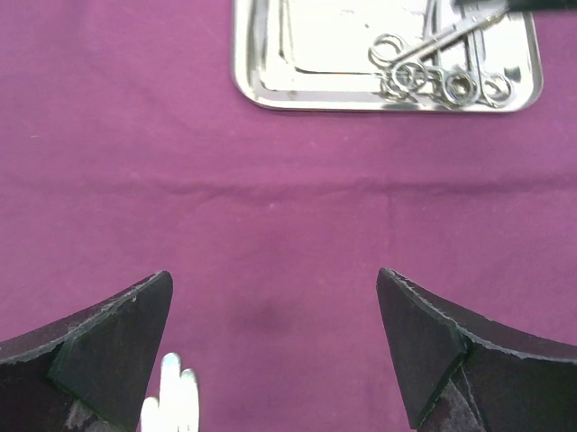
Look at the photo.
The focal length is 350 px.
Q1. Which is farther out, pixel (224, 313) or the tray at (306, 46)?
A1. the tray at (306, 46)

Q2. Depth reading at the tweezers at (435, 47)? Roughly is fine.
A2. 0.28 meters

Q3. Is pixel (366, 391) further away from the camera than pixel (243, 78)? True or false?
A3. false

